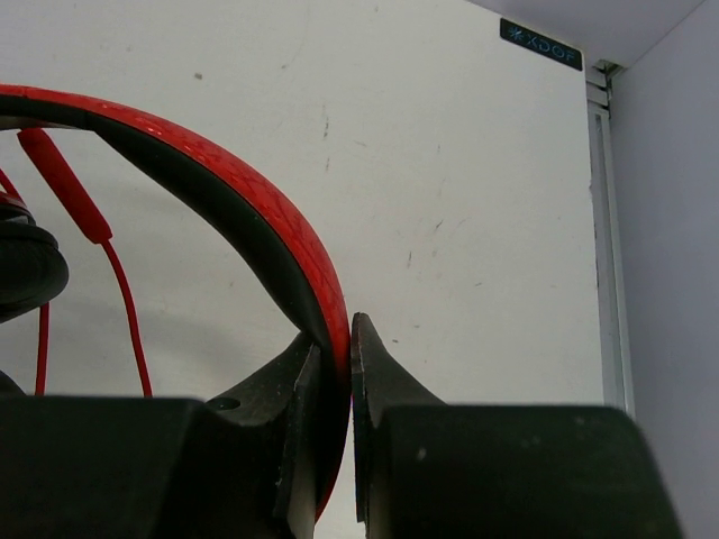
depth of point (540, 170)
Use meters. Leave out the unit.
0.438

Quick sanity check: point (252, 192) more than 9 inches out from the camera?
No

